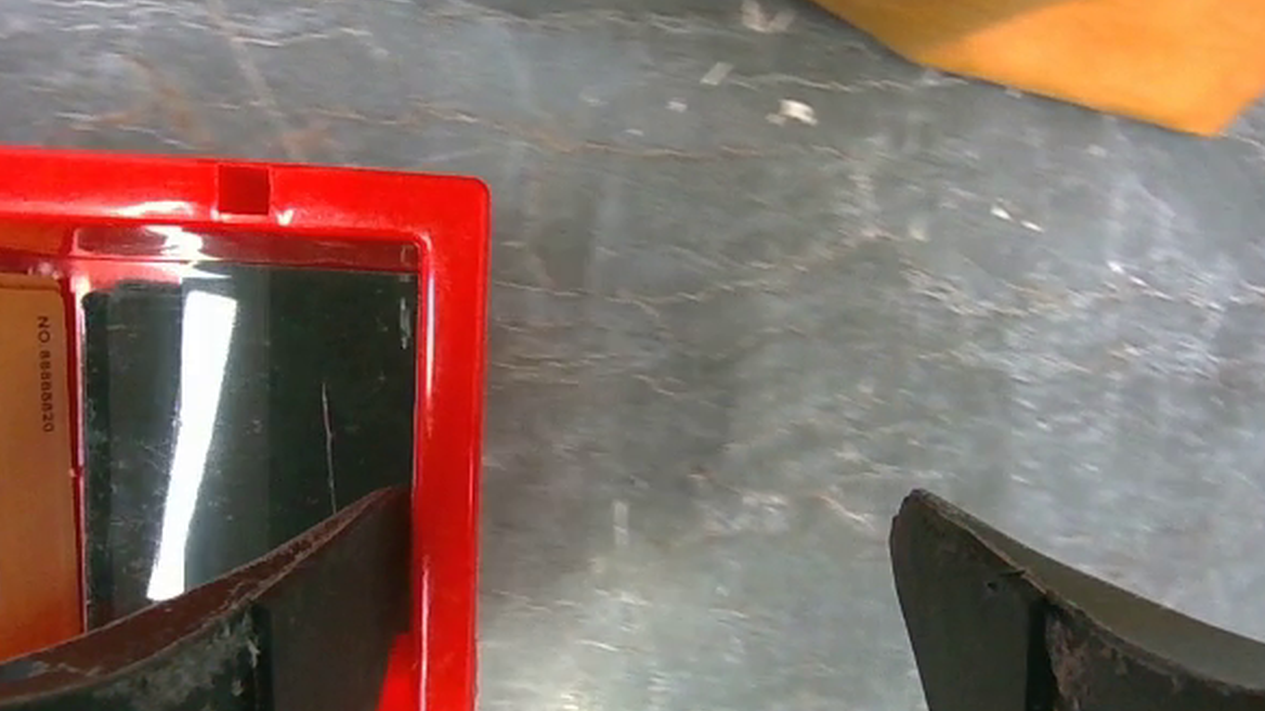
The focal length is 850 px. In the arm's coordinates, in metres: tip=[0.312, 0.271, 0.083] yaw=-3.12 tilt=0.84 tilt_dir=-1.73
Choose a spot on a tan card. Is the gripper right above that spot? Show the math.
Tan card: at (27, 595)
Spot straight below the gripper: (597, 466)
Gap right in the picture: about -0.104 m
Gap up in the picture: about -0.012 m
Picture right, in the arm's axes = (cos(yaw), sin(yaw)) = (cos(-3.12), sin(-3.12)) = (-1.000, -0.022)
Picture up, in the arm's axes = (-sin(yaw), cos(yaw)) = (0.022, -1.000)
Move = gap right * picture right + gap up * picture up = -0.104 * (-1.000, -0.022) + (-0.012) * (0.022, -1.000) = (0.104, 0.014) m
New position = tip + move = (0.312, 0.271) + (0.104, 0.014) = (0.416, 0.285) m
Length of the move = sqrt(0.104^2 + 0.014^2) = 0.105 m
Lined up (within 0.02 m)? 0.105 >= 0.02, so no
